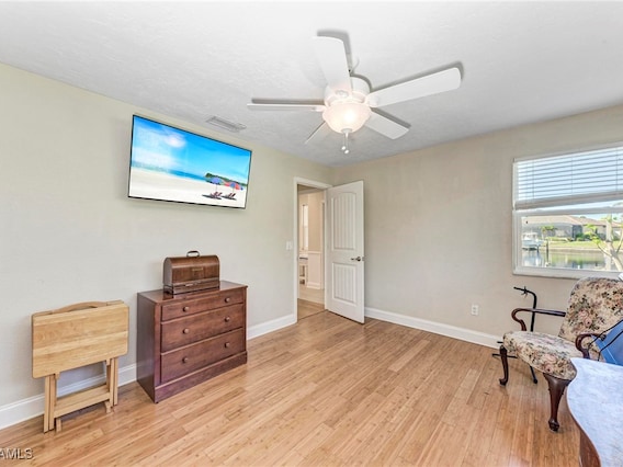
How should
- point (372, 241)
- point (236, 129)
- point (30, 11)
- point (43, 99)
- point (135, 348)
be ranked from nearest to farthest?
point (30, 11), point (43, 99), point (135, 348), point (236, 129), point (372, 241)

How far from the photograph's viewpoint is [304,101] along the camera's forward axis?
220cm

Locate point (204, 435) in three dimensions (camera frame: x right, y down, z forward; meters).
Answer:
(-0.69, 1.31, 1.70)

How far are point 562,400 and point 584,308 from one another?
75 cm

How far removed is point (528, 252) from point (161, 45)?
372 centimetres

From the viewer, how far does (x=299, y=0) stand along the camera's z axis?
4.21ft

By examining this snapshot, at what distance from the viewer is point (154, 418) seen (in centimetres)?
186

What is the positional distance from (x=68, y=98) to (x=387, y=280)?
3990 millimetres

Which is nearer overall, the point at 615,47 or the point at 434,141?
the point at 615,47

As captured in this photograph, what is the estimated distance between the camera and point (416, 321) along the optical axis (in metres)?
3.65

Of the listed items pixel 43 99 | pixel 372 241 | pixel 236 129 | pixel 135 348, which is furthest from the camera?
pixel 372 241

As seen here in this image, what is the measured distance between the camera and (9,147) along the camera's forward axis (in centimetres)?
179

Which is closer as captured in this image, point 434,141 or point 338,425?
point 338,425

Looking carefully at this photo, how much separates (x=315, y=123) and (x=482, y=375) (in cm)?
289

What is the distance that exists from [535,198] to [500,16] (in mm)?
2105

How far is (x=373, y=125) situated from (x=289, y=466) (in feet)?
7.58

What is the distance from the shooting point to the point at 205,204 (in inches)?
109

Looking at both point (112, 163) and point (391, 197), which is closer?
point (112, 163)

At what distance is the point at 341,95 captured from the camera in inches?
65.6

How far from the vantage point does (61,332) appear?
5.77ft

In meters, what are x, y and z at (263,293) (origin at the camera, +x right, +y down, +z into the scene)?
(-0.63, 0.78, 3.48)

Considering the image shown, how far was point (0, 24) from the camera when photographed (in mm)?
1435

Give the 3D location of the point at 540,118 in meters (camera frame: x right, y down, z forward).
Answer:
(2.27, -1.14, 2.66)
